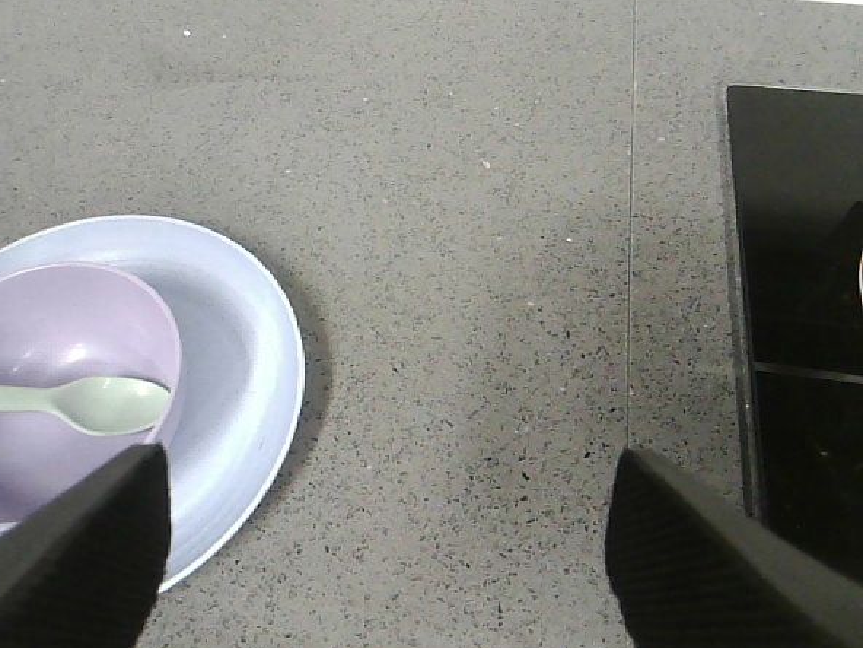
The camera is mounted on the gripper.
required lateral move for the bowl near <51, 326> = left
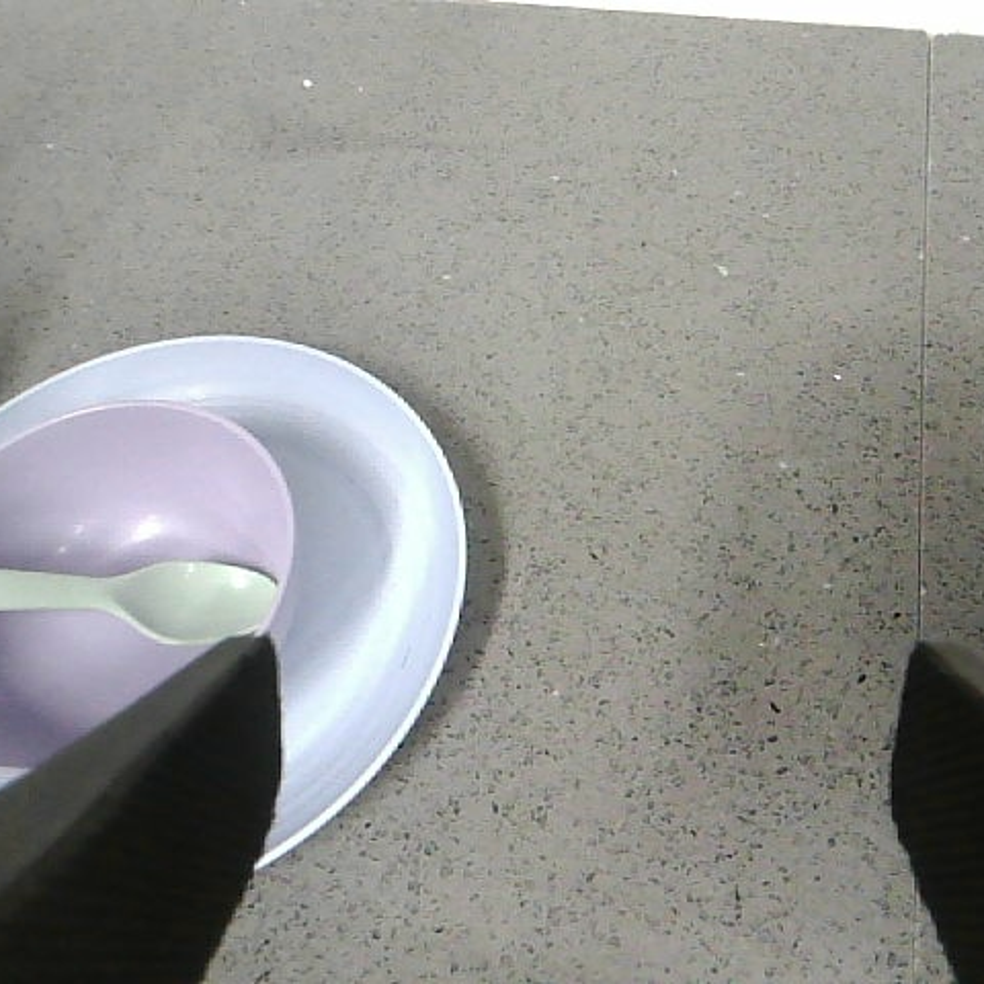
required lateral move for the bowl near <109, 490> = left
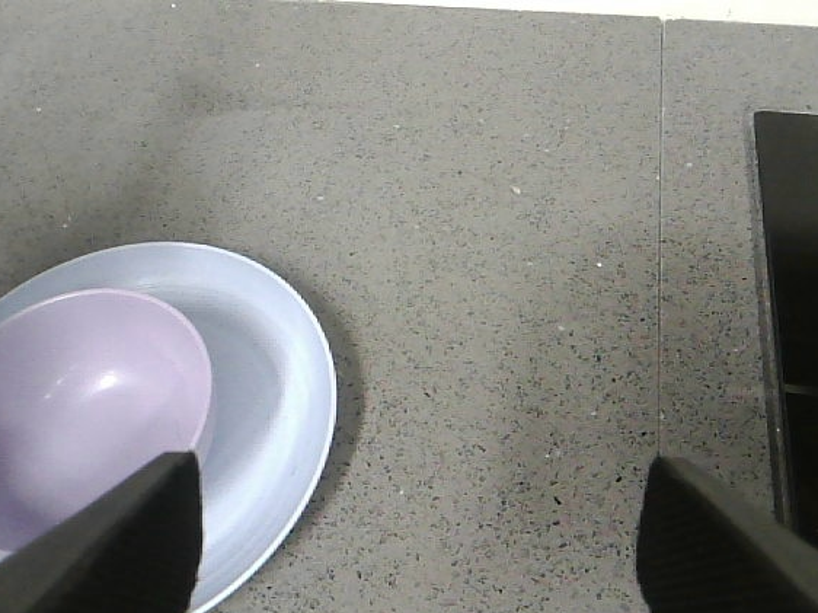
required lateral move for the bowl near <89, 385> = left
